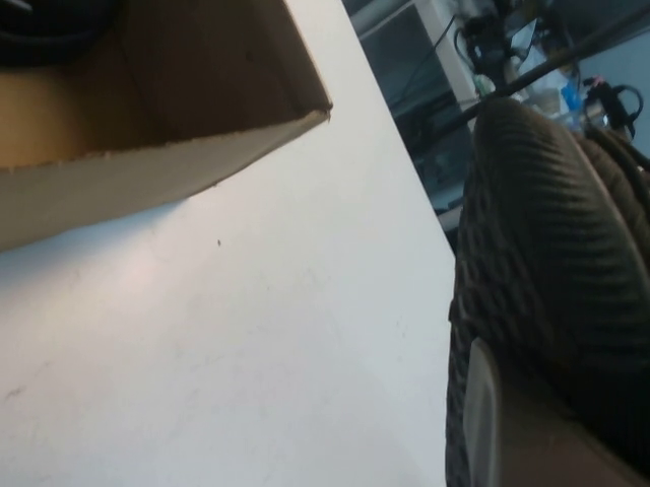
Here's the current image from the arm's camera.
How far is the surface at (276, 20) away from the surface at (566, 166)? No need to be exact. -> 29 cm.
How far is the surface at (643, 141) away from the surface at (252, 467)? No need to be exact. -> 215 cm.
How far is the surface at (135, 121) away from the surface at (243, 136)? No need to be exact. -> 15 cm.
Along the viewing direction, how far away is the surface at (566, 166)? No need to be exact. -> 10 cm.
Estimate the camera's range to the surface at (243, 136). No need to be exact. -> 28 cm.
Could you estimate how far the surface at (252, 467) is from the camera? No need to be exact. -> 38 cm.
